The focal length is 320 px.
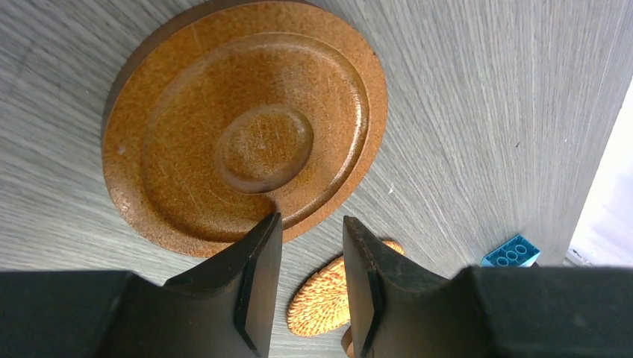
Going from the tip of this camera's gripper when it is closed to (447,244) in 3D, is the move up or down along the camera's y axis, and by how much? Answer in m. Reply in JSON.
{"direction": "down", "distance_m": 0.044}

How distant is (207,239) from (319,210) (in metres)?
0.055

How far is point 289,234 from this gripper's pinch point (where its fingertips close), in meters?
0.019

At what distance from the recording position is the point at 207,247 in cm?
13.8

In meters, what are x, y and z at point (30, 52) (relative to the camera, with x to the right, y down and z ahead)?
(-0.072, -0.032, 0.080)

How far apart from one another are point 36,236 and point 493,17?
208 millimetres

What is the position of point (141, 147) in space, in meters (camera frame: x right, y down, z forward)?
(-0.053, -0.010, 0.098)

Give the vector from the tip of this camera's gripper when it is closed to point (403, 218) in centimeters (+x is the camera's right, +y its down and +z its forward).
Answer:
(6.6, 1.0, 8.3)

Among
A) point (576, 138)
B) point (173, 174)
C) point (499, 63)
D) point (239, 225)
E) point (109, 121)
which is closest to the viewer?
point (109, 121)

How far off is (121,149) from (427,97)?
0.137m

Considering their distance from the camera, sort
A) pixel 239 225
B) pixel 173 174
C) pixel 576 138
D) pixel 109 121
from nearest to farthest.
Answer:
pixel 109 121 < pixel 173 174 < pixel 239 225 < pixel 576 138

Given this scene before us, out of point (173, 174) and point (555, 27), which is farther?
point (555, 27)

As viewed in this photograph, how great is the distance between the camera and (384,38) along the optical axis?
0.422ft

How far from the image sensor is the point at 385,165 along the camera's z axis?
0.596 feet

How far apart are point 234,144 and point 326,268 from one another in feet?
0.420

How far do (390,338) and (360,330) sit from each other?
27 mm

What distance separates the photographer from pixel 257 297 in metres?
0.086

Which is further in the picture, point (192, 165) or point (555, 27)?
point (555, 27)

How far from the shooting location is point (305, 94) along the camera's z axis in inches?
4.59

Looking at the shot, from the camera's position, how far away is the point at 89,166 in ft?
0.340

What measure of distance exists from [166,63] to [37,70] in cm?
3.2

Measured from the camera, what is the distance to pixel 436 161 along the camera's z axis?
205 millimetres

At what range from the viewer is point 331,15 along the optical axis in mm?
103

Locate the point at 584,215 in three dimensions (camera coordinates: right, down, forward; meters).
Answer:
(0.487, 0.066, 0.577)

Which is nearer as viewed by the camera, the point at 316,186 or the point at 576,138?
the point at 316,186

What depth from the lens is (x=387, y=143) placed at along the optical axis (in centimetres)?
17.0

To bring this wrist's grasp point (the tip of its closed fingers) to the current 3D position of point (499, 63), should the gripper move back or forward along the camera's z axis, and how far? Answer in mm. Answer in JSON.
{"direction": "forward", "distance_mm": 25}
